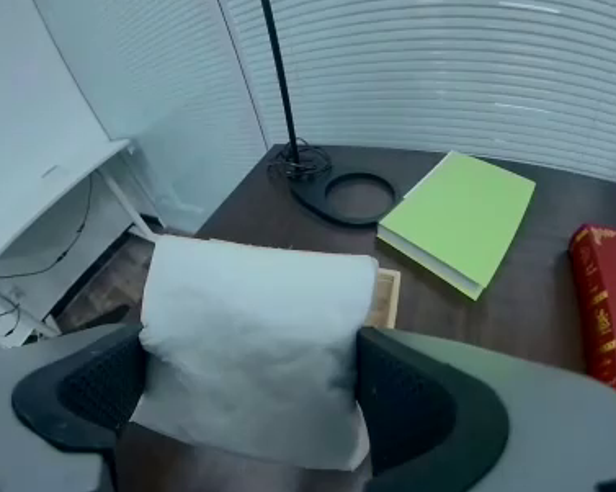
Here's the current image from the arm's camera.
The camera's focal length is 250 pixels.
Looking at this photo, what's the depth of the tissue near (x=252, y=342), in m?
Around 0.080 m.
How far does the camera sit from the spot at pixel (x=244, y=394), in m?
I'd say 0.081 m.
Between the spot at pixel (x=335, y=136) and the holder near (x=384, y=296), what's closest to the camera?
The holder near (x=384, y=296) is the nearer one.
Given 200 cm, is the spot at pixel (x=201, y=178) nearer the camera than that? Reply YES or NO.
YES
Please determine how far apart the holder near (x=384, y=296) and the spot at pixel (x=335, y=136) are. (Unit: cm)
About 53.8 cm apart.
